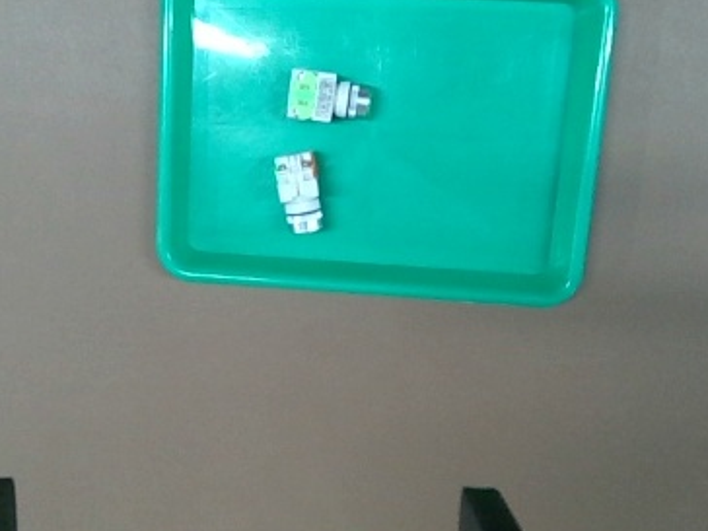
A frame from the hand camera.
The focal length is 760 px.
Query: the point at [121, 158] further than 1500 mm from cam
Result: Nope.
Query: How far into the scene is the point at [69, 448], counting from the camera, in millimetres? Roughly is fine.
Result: Roughly 666 mm.
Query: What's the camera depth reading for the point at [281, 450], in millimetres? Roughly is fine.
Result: Roughly 667 mm.
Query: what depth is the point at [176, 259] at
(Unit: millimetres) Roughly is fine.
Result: Roughly 609 mm.
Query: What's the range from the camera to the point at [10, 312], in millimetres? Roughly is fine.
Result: Roughly 636 mm.
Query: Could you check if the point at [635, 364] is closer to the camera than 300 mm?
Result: Nope.
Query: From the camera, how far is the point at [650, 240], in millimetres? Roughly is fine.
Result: Roughly 626 mm.
